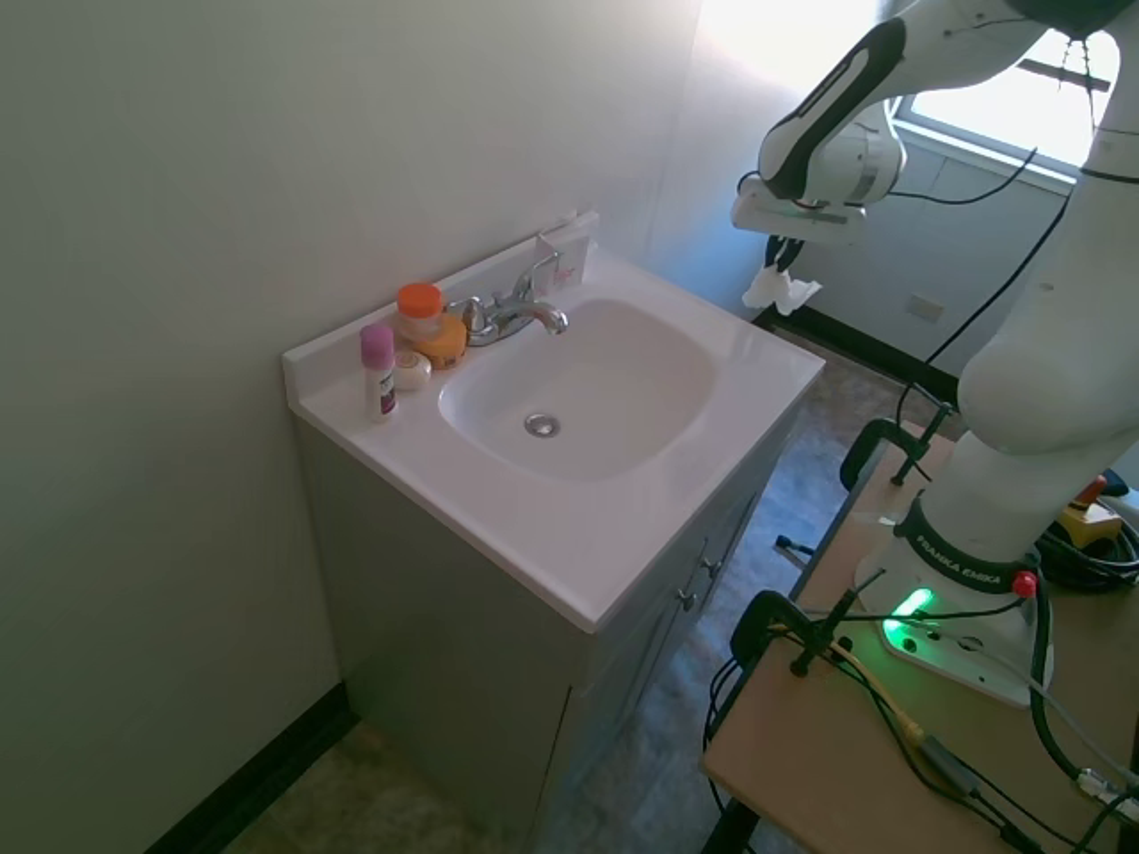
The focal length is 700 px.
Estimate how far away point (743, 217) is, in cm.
106.8
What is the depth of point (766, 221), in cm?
107.0
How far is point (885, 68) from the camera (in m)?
0.715
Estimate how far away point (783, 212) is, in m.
1.058
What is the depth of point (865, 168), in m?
0.868
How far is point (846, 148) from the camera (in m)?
0.860
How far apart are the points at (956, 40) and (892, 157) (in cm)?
20.6
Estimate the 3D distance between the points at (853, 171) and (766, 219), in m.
0.206
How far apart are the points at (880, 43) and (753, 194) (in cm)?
33.0
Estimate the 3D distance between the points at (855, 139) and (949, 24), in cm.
20.0
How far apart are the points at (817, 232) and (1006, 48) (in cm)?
42.3
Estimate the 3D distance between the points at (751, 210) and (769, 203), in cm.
2.7
